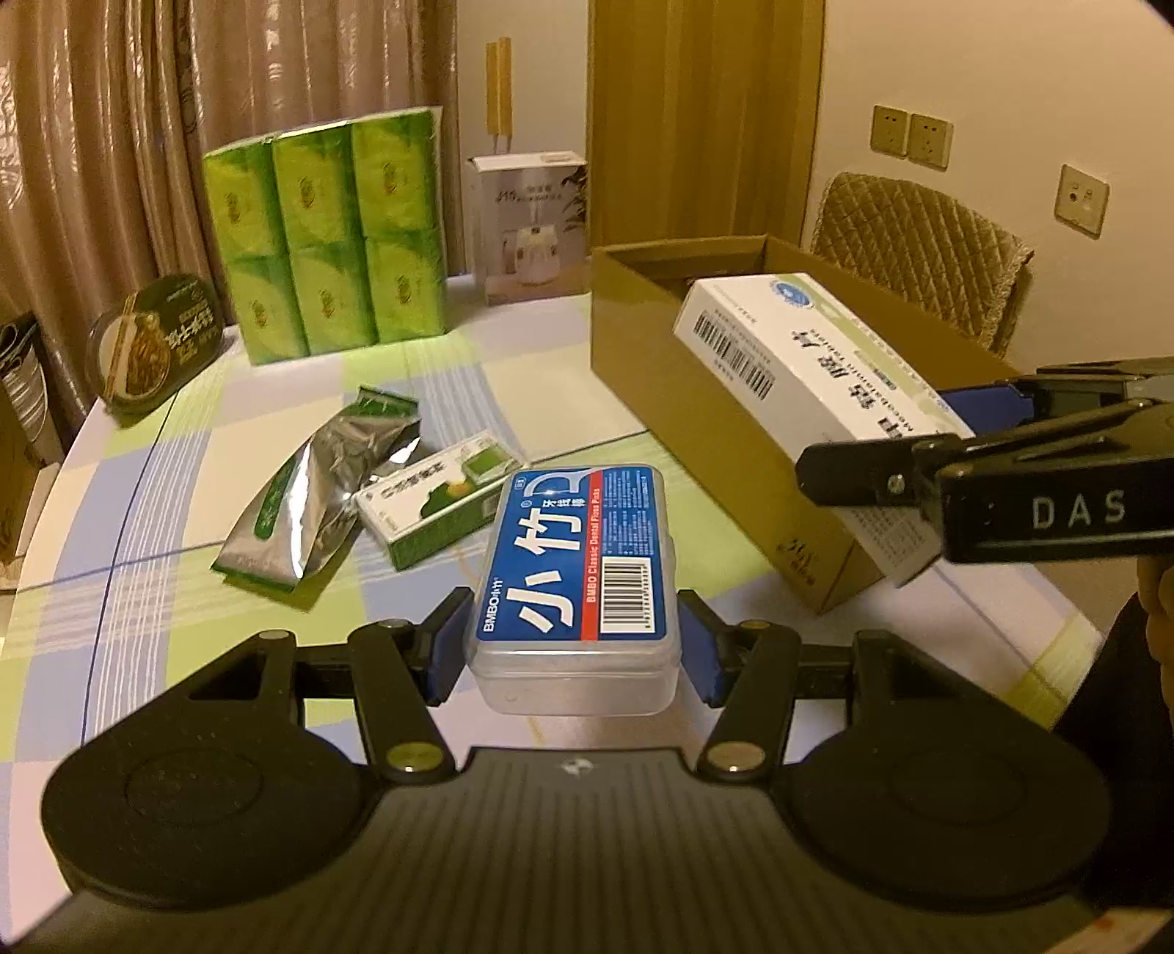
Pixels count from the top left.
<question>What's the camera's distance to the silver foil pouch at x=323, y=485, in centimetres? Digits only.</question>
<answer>34</answer>
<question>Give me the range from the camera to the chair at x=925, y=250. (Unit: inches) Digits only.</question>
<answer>27</answer>
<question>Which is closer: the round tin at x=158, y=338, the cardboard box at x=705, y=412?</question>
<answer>cardboard box</answer>
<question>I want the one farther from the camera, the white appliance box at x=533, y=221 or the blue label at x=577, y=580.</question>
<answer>white appliance box</answer>
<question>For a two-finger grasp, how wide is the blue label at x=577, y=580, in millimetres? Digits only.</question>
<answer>45</answer>
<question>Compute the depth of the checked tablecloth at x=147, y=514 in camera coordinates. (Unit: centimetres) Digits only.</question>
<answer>36</answer>
